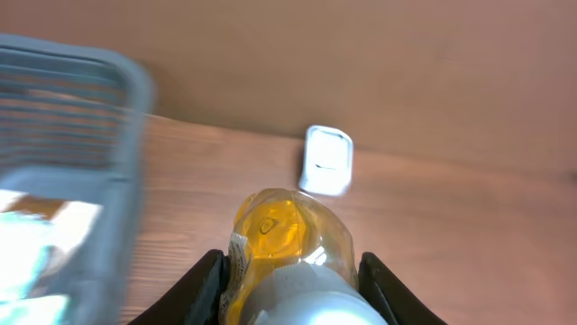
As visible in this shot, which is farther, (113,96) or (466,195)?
(466,195)

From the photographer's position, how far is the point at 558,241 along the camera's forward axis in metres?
0.756

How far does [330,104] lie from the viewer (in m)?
0.626

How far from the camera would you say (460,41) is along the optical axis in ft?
1.631

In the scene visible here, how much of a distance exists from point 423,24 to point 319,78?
0.640 ft

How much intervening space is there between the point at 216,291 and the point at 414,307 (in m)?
0.055

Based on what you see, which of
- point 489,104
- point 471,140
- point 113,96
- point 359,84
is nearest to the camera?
point 113,96

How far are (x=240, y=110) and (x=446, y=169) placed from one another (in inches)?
22.40

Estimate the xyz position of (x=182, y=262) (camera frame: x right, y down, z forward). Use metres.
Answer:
(-0.187, 0.173, 0.511)

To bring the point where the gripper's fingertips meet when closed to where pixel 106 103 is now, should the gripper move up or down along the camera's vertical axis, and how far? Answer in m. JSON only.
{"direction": "up", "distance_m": 0.113}

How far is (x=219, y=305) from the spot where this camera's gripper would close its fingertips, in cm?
2.3

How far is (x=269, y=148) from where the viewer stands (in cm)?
67.9

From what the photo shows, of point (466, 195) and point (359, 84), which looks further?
point (466, 195)

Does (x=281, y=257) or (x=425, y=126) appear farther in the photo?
(x=425, y=126)

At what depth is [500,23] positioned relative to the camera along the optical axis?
0.468 metres

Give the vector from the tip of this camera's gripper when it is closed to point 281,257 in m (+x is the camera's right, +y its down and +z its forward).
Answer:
(-0.002, -0.003, 0.000)

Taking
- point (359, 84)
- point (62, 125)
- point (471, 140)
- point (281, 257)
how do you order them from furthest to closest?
point (471, 140), point (359, 84), point (62, 125), point (281, 257)

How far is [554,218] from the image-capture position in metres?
0.797

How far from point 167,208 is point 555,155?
1.011m

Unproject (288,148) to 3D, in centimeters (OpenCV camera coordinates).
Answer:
(-0.3, -3.5, 69.2)

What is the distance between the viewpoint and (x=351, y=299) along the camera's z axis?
0.214ft

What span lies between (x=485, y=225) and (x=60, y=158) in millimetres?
912

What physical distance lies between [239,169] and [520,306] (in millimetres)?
681

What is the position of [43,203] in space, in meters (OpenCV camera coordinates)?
(-0.395, 0.065, 0.466)

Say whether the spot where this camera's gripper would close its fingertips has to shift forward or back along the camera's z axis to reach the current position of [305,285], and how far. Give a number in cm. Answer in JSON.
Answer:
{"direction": "back", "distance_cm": 2.3}

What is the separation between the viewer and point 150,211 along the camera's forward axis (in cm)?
54.0

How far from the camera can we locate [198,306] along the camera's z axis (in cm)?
7.0
